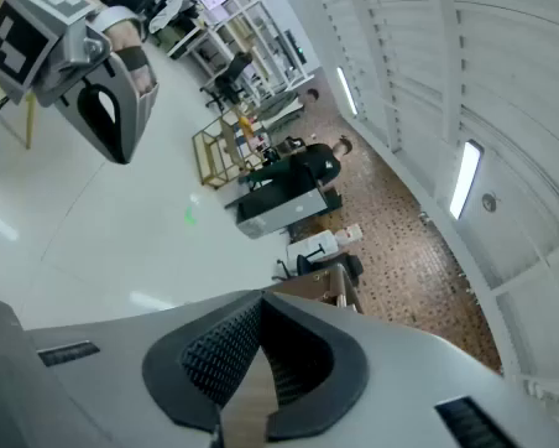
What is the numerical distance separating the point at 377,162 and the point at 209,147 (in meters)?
4.608

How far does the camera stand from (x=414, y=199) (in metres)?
3.926

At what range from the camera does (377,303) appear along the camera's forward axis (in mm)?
3350

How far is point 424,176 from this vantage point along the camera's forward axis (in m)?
3.979

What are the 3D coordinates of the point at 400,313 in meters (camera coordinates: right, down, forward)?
(2.195, 1.649, 3.049)

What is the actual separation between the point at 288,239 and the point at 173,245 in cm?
325.4

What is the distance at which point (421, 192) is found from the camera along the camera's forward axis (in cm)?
387.0

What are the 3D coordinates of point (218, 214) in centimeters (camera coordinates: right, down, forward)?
(-85.7, -12.1, 253.2)

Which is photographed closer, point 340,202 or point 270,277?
point 270,277

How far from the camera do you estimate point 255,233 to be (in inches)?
116.86

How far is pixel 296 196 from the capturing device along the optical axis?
245.9 cm

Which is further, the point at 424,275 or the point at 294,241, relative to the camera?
the point at 294,241

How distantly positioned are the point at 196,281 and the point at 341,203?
150.82 inches

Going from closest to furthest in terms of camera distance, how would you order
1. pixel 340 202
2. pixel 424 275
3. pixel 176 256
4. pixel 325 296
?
pixel 325 296
pixel 176 256
pixel 424 275
pixel 340 202

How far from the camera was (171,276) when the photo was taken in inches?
60.76

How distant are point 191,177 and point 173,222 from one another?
780 millimetres

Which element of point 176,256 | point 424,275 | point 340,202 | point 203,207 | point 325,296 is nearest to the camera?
point 325,296

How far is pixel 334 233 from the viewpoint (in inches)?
181.12

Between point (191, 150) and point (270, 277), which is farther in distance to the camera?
point (270, 277)

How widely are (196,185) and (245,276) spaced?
1.440m

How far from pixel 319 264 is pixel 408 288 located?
5.802 ft

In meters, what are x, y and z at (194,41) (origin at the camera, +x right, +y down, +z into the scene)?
(-2.004, -4.518, 3.084)

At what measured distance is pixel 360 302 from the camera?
11.564ft
